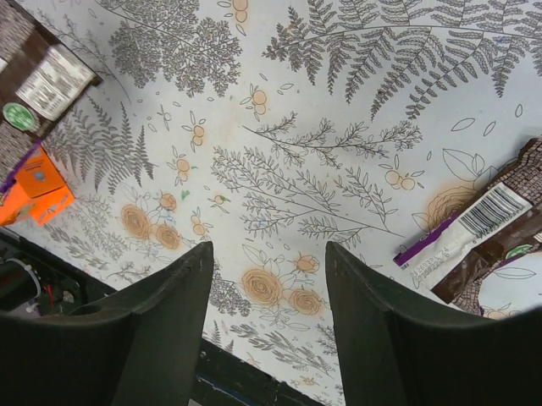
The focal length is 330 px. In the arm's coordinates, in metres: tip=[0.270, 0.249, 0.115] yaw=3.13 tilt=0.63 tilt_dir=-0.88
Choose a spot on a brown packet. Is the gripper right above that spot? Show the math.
Brown packet: pixel (520, 175)
Going straight down, the gripper lands at: (331, 182)
Offset right in the picture ≈ 0.104 m
Offset up in the picture ≈ 0.023 m
Picture right, in the arm's axes = (cos(yaw), sin(yaw)) = (cos(3.13), sin(3.13)) = (-1.000, 0.012)
Picture up, in the arm's axes = (-sin(yaw), cos(yaw)) = (-0.012, -1.000)
Move = offset right · picture right + offset up · picture up = 0.104 · (-1.000, 0.012) + 0.023 · (-0.012, -1.000) = (-0.104, -0.022) m
New position = tip + move = (0.270, 0.249) + (-0.104, -0.022) = (0.166, 0.227) m
Distance to move = √((-0.104)² + (-0.022)²) = 0.106 m
Lined up (within 0.02 m)? 0.106 ≥ 0.02, so no
